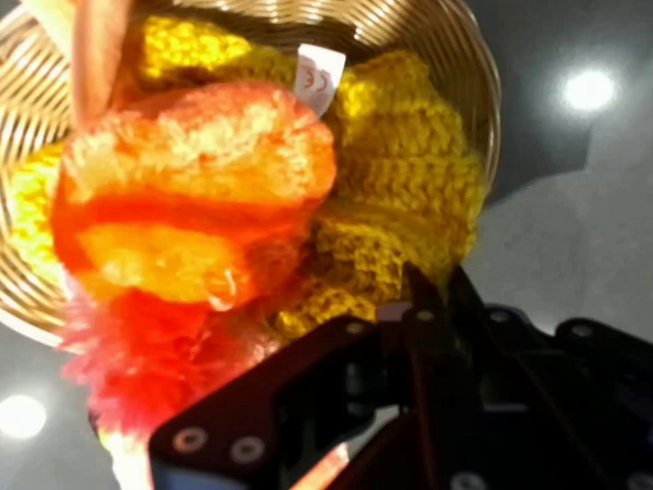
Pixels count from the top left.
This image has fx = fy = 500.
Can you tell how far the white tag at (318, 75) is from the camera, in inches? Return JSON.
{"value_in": 7.5}
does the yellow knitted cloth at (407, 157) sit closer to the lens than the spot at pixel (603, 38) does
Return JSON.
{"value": true}
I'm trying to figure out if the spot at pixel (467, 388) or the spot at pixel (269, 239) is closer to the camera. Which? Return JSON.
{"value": "spot at pixel (467, 388)"}
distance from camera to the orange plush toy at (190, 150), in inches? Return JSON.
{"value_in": 6.6}
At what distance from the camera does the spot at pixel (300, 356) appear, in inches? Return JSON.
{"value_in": 4.3}
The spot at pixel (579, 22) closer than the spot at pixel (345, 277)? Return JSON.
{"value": false}
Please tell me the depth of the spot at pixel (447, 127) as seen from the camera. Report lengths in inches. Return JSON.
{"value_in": 7.0}
